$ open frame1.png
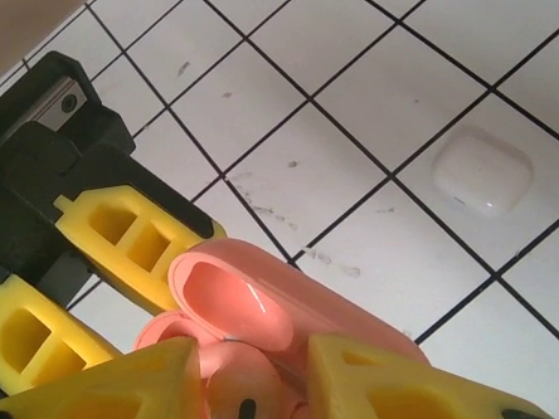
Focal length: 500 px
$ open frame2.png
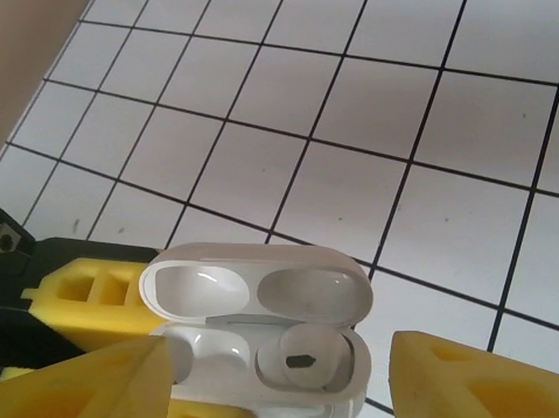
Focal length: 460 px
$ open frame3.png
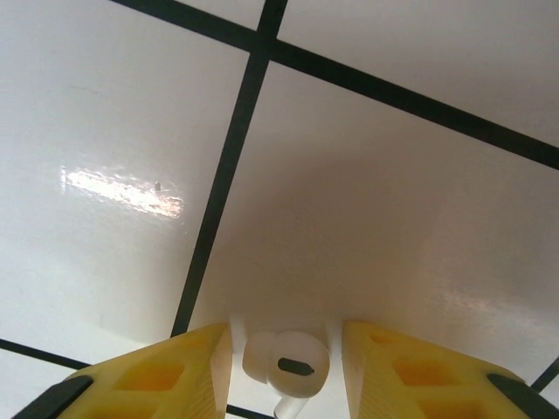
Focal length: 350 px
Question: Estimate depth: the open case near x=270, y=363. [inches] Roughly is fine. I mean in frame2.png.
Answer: 5 in

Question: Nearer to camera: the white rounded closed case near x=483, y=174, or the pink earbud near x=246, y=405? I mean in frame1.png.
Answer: the pink earbud

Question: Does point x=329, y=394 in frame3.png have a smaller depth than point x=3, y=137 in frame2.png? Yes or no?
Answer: yes

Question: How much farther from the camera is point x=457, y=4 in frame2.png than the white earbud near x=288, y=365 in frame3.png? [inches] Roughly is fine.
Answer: 14 in

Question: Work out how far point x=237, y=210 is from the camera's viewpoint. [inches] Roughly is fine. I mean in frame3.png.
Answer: 3 in

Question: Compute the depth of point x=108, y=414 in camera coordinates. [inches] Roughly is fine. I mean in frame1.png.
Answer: 3 in

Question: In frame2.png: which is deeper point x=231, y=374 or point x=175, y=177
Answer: point x=175, y=177

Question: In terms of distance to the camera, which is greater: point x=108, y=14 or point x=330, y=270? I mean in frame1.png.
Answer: point x=108, y=14

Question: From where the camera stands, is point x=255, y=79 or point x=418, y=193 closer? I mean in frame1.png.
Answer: point x=418, y=193

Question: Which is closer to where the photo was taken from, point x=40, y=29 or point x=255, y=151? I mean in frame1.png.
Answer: point x=255, y=151

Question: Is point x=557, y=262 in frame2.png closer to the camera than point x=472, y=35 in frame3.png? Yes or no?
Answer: no

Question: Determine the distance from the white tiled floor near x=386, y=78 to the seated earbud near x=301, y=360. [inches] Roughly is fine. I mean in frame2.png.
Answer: 15 in

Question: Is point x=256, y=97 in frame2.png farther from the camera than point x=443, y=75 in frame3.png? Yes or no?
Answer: yes

